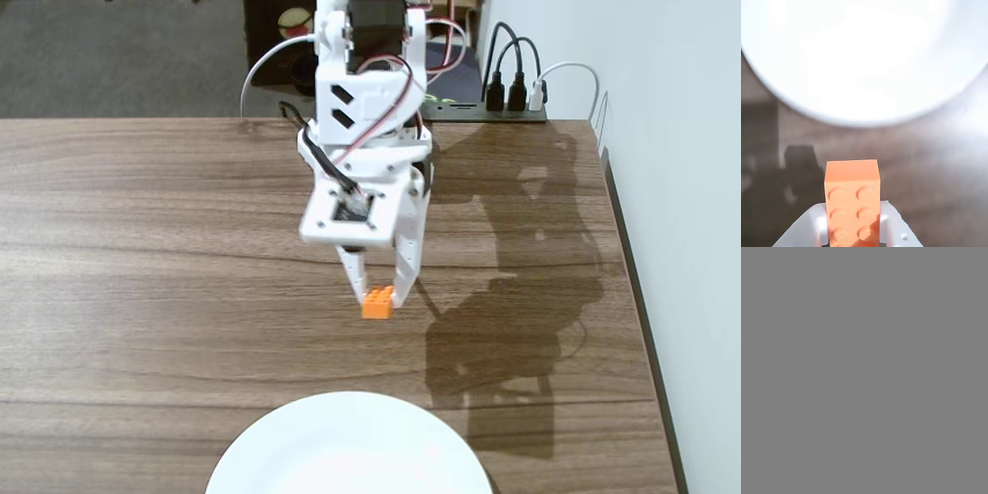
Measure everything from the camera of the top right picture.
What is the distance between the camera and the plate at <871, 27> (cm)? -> 17.9
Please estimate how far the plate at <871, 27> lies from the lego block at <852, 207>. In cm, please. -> 13.5
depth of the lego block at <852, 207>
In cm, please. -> 9.7
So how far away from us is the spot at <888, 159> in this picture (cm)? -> 17.6
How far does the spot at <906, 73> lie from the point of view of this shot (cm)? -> 16.5
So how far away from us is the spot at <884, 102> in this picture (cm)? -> 15.8
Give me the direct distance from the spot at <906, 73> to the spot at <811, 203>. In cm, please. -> 11.9
